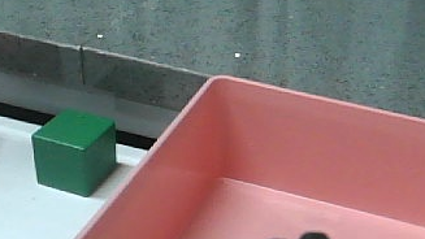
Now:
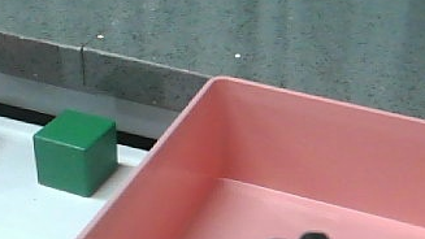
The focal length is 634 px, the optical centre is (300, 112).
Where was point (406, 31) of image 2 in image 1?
[406, 30]
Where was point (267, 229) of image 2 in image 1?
[267, 229]
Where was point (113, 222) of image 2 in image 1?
[112, 222]
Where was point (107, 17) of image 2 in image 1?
[106, 16]
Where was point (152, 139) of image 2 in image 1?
[152, 139]
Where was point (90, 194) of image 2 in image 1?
[89, 193]
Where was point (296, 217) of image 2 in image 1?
[297, 217]
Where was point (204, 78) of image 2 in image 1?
[204, 77]
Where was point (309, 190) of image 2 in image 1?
[309, 189]
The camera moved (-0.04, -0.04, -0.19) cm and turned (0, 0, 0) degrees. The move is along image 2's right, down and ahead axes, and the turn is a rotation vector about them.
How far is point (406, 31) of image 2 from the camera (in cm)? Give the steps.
Match in image 1: (406, 30)
Lens distortion: small
With the camera's turn undone = (406, 30) rotated by (0, 0, 0) degrees = (406, 30)
Parallax in y = 30 − 31 = -1 px, too small to triangulate
Estimated depth ≈ 66.7 cm
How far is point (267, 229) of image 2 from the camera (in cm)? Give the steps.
Match in image 1: (267, 229)
Lens distortion: small
With the camera's turn undone = (267, 229) rotated by (0, 0, 0) degrees = (267, 229)
Parallax in x = 267 − 267 = 0 px, too small to triangulate
Estimated depth ≈ 51.3 cm
